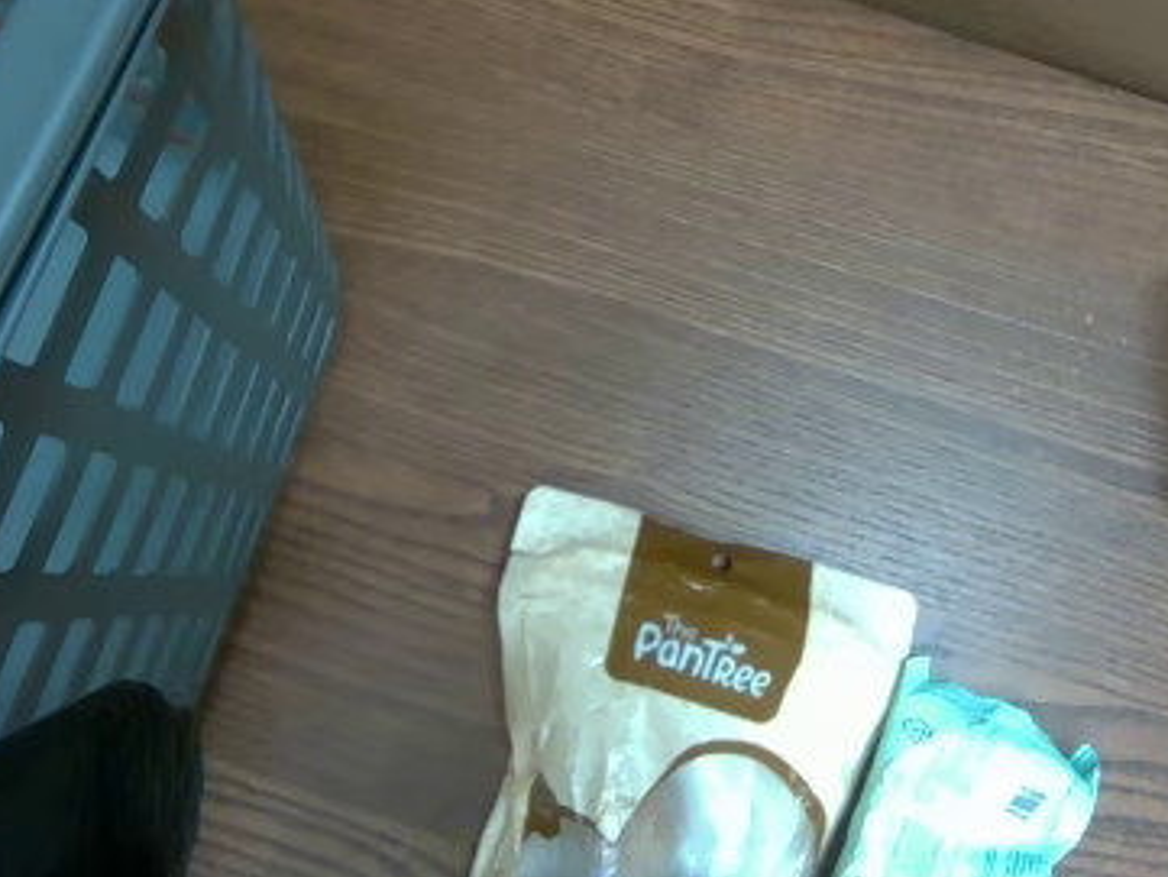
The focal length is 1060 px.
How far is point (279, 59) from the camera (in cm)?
44.6
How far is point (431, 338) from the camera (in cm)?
42.2
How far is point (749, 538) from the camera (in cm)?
41.2
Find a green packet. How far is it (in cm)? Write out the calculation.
Location: (978, 804)
Endpoints: (859, 802), (1054, 873)
Size in pixels = sqrt((1054 - 859)**2 + (873 - 802)**2) = 208 px
Physical size ~ 7.6 cm
Depth = focal length * physical size / size in pixels = 1060 * 7.6 / 208 = 38.7 cm
